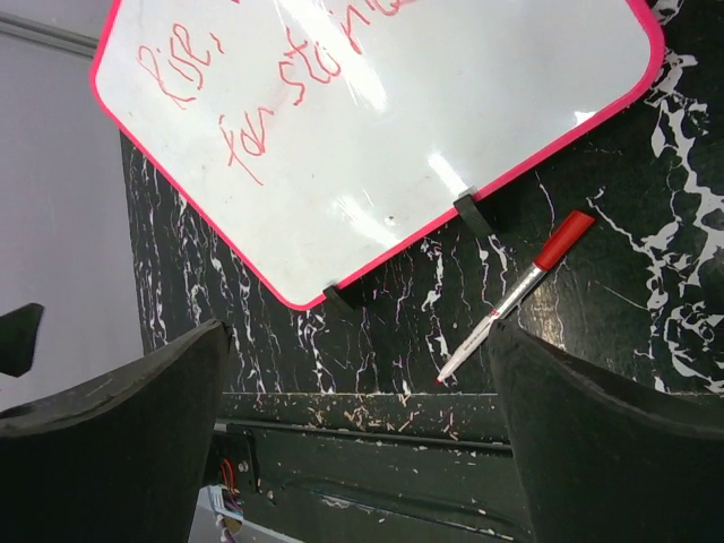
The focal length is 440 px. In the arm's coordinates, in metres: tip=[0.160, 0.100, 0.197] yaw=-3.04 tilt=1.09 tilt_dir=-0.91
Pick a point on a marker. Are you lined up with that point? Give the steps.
Marker: pixel (579, 221)
Spot straight below the gripper: (575, 300)
Gap right in the image: about 0.006 m
Gap up in the image: about 0.049 m
Image right, in the arm's axes = (cos(yaw), sin(yaw)) = (cos(-3.04), sin(-3.04)) = (-0.995, -0.101)
Image up, in the arm's axes = (-sin(yaw), cos(yaw)) = (0.101, -0.995)
Move = gap right * image right + gap up * image up = 0.006 * (-0.995, -0.101) + 0.049 * (0.101, -0.995) = (-0.001, -0.049) m
New position = tip + move = (0.160, 0.100) + (-0.001, -0.049) = (0.159, 0.051) m
Distance to move = sqrt((-0.001)^2 + (-0.049)^2) = 0.049 m
Lined up (within 0.02 m)? 0.049 >= 0.02, so no
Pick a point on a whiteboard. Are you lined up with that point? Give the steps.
Whiteboard: pixel (322, 129)
Spot straight below the gripper: (575, 300)
Gap right in the image: about -0.138 m
Gap up in the image: about 0.120 m
Image right, in the arm's axes = (cos(yaw), sin(yaw)) = (cos(-3.04), sin(-3.04)) = (-0.995, -0.101)
Image up, in the arm's axes = (-sin(yaw), cos(yaw)) = (0.101, -0.995)
Move = gap right * image right + gap up * image up = -0.138 * (-0.995, -0.101) + 0.120 * (0.101, -0.995) = (0.149, -0.105) m
New position = tip + move = (0.160, 0.100) + (0.149, -0.105) = (0.309, -0.005) m
Distance to move = sqrt(0.149^2 + (-0.105)^2) = 0.182 m
Lined up (within 0.02 m)? 0.182 >= 0.02, so no
